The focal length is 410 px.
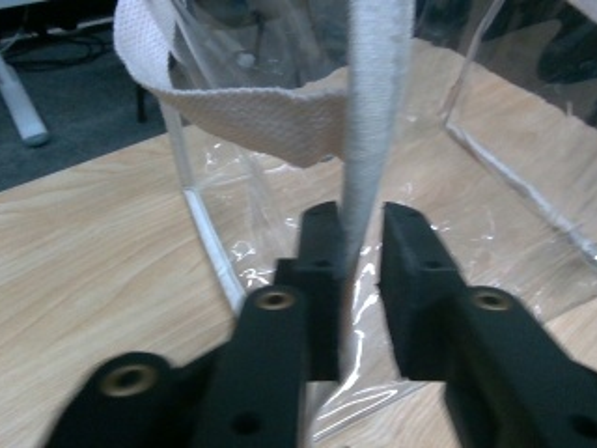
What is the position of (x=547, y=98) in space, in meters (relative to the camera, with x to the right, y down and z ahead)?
(0.261, -0.132, 0.407)

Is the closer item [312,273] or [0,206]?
[312,273]

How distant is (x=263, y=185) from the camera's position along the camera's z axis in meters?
0.318

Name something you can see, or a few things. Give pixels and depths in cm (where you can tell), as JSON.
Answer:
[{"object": "white trim strip", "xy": [374, 122]}, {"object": "white woven handle", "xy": [245, 111], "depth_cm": 9.2}]

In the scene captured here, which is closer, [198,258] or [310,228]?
[310,228]

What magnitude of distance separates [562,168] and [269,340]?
36.9 cm

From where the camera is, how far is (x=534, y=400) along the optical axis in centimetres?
4.8

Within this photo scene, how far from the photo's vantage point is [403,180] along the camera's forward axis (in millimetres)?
325

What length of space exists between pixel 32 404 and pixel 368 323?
183mm

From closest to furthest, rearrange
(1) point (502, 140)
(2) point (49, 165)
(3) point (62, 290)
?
1. (3) point (62, 290)
2. (1) point (502, 140)
3. (2) point (49, 165)

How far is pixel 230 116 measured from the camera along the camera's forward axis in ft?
0.311

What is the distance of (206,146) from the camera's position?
350mm

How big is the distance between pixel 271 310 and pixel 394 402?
0.174 m

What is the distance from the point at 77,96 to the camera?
145.9 centimetres

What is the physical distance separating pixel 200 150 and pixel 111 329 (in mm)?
164

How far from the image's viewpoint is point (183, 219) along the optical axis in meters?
0.296

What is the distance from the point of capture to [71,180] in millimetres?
321

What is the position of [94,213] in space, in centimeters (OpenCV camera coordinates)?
(-14.6, -0.7, 29.9)
